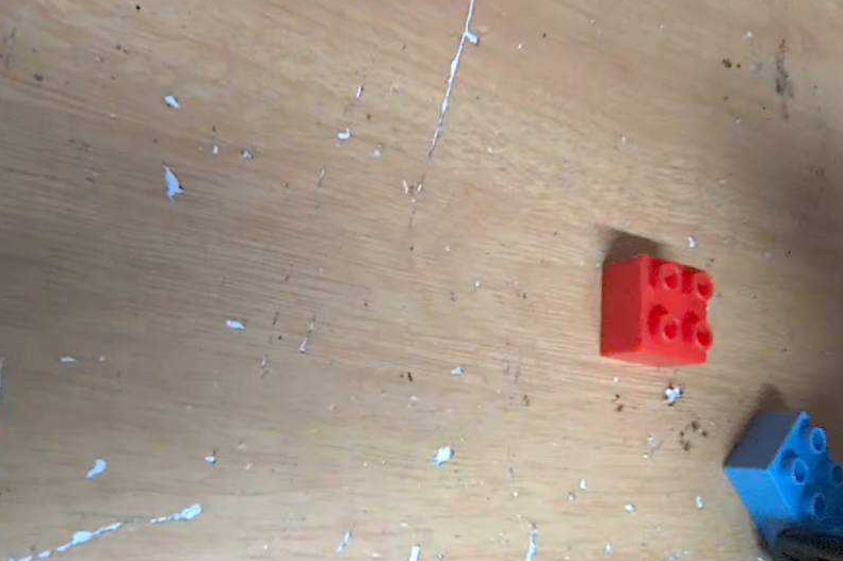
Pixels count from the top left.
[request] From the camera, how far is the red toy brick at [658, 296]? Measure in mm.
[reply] 249mm.
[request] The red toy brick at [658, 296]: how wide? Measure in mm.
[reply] Looks like 38mm.
